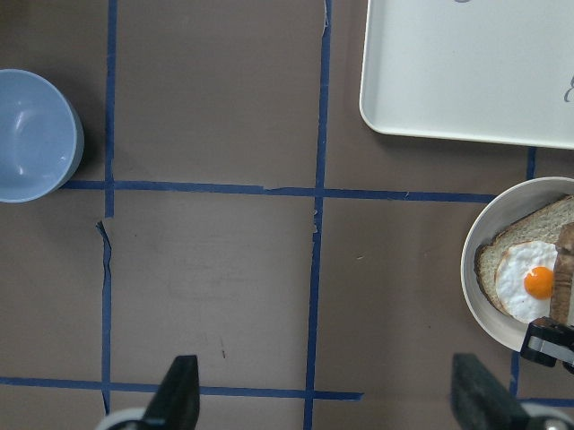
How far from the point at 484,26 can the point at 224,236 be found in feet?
1.247

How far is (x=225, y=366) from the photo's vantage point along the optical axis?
1.614ft

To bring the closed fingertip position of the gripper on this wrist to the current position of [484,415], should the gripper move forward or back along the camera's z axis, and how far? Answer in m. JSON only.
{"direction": "back", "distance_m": 0.040}

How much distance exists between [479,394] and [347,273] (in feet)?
1.186

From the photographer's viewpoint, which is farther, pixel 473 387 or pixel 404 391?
pixel 404 391

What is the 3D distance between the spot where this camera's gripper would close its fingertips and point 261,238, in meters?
0.327

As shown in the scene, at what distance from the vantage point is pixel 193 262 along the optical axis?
1.591 ft

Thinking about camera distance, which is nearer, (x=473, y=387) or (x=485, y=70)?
(x=473, y=387)

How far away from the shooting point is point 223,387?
49.4cm

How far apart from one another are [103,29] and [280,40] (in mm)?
201

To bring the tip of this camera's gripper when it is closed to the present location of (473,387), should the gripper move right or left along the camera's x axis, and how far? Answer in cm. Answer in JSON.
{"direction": "right", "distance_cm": 4.5}

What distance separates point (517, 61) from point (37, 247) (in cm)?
59.4

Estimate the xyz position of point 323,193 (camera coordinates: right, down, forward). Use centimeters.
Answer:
(3.7, -2.5, 47.9)

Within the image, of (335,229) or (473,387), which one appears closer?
(473,387)

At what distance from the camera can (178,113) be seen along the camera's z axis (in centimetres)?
47.5

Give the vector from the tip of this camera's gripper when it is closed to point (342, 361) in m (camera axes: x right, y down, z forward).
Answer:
(0.049, 0.116, 0.331)

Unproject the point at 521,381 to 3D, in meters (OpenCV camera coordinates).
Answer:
(0.274, 0.199, 0.491)

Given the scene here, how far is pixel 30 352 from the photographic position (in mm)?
493

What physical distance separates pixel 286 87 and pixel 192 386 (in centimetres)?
39.2

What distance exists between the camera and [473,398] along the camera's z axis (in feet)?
0.421

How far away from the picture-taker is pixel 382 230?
48.2 cm

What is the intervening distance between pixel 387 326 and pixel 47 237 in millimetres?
412

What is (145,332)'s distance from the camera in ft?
1.608

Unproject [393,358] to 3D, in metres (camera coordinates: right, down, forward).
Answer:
(0.121, 0.171, 0.491)

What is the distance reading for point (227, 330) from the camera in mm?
490
